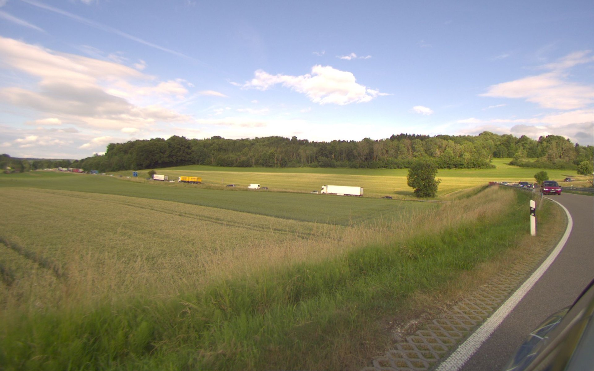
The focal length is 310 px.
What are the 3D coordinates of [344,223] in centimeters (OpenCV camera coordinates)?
(674, 517, 4001)

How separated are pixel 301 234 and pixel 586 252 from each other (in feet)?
81.2

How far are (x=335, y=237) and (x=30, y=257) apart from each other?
24050mm

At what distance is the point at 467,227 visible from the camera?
9.96 m

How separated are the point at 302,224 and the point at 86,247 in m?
22.5

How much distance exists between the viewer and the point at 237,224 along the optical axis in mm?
35886

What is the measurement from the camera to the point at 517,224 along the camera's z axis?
11.3 meters

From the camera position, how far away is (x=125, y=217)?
36.3 metres

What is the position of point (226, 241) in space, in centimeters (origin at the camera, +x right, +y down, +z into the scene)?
(-569, 494, 2643)

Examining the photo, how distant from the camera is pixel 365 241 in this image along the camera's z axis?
95.9 ft

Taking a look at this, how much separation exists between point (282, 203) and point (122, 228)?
125 ft

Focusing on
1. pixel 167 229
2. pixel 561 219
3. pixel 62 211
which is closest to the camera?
pixel 561 219

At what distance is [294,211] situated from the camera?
50.2 m

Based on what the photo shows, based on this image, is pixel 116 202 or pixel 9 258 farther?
pixel 116 202

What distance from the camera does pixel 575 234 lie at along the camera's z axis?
9308 mm

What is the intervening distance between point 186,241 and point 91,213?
1926 cm

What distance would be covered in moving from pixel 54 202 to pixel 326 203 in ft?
171

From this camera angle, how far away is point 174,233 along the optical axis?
95.3 ft

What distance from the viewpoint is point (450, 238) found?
8261mm

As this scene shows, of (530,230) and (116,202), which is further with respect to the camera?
(116,202)

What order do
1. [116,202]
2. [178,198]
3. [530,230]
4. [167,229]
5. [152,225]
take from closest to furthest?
[530,230] → [167,229] → [152,225] → [116,202] → [178,198]

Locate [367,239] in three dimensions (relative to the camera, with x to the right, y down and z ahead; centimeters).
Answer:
(743, 549, 3065)

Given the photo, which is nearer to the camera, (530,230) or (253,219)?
(530,230)
